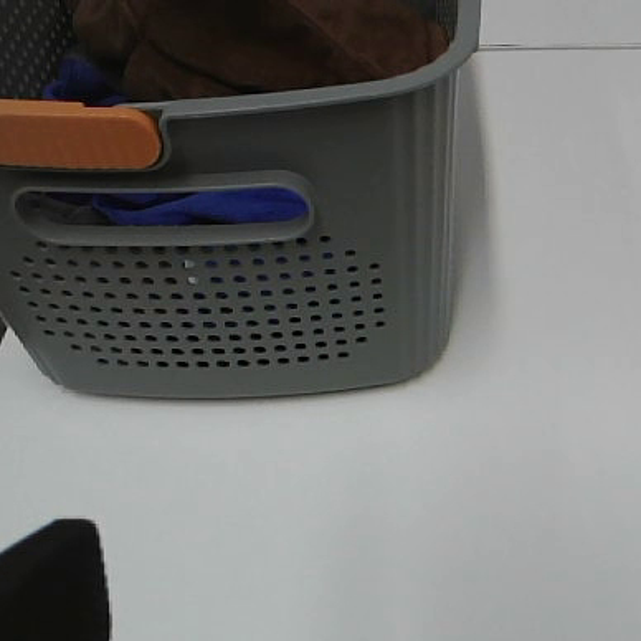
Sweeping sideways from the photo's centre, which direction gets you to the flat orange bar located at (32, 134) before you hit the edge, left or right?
Left.

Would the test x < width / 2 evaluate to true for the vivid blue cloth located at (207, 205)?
Yes.

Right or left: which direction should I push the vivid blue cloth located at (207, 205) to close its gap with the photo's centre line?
Right.

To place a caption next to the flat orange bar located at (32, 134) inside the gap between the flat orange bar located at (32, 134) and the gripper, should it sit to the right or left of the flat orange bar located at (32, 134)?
Right.

